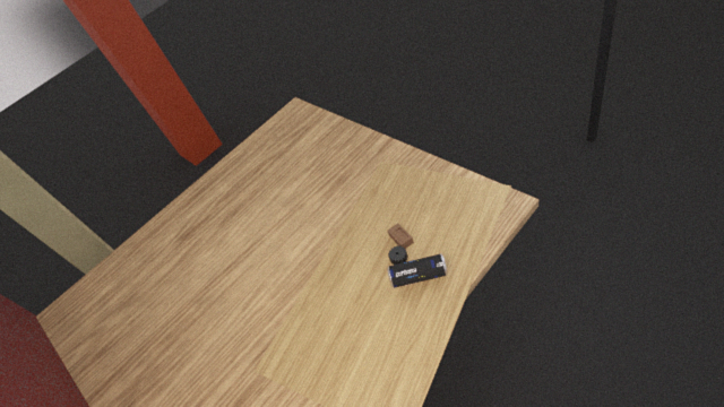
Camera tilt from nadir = 43°
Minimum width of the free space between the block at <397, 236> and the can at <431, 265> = 2 in
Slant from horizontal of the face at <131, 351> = 0°
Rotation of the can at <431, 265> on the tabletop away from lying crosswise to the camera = 7°
